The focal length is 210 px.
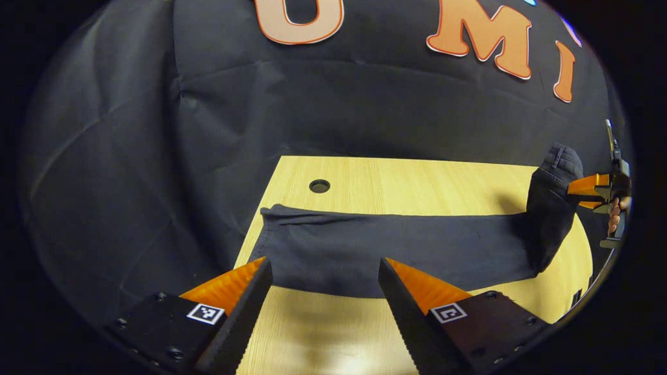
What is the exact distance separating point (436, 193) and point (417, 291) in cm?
45.2

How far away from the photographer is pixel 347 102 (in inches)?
19.43

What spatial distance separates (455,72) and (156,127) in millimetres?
786

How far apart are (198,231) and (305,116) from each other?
21.71 inches

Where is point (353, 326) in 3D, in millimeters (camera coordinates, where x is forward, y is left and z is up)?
(256, -35, -251)

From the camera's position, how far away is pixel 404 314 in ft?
0.294

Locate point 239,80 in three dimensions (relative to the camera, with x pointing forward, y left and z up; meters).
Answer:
(0.444, 0.252, 0.325)

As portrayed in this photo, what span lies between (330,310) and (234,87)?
630 mm

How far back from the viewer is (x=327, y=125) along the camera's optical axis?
22.01 inches

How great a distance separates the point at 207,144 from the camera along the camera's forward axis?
54.9 centimetres

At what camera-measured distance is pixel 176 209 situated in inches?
19.00

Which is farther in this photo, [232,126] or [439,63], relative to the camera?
[232,126]

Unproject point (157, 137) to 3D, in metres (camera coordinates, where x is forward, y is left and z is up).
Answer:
(0.382, 0.466, 0.144)

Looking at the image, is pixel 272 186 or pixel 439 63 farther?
pixel 272 186

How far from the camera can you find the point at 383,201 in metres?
0.478

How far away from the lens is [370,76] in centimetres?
42.7

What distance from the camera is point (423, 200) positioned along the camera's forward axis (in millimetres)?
474

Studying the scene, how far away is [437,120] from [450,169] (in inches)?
7.09

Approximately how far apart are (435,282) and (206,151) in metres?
0.678

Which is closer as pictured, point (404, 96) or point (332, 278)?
point (332, 278)

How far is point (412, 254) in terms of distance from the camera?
35.5cm
